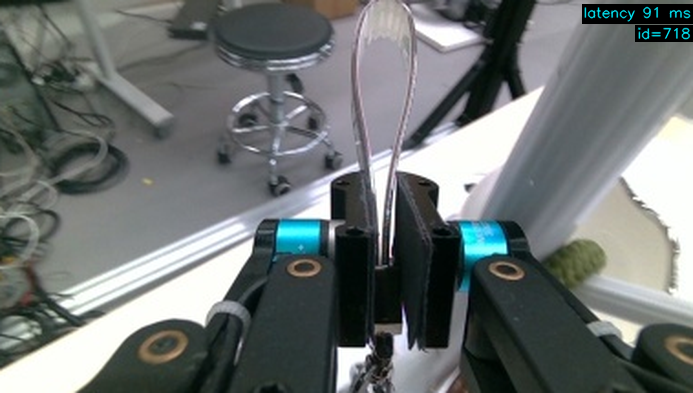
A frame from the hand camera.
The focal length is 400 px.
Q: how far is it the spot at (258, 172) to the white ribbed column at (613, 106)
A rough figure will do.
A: 1.3 metres.
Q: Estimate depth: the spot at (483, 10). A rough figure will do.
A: 2.1 metres.
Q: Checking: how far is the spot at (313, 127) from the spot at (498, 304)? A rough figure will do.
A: 1.3 metres.
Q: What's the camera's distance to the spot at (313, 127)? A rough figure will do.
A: 1.4 metres.
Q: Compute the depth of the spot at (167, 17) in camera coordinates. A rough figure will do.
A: 2.0 metres.
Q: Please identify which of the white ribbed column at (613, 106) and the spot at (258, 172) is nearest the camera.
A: The white ribbed column at (613, 106).
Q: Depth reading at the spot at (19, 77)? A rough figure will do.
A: 1.1 metres.
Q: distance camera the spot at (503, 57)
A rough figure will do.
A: 1.3 metres.
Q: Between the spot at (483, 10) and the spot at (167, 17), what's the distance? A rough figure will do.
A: 1.6 metres.
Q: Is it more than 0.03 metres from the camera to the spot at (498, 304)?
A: Yes.
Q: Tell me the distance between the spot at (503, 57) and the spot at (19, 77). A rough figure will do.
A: 1.5 metres.
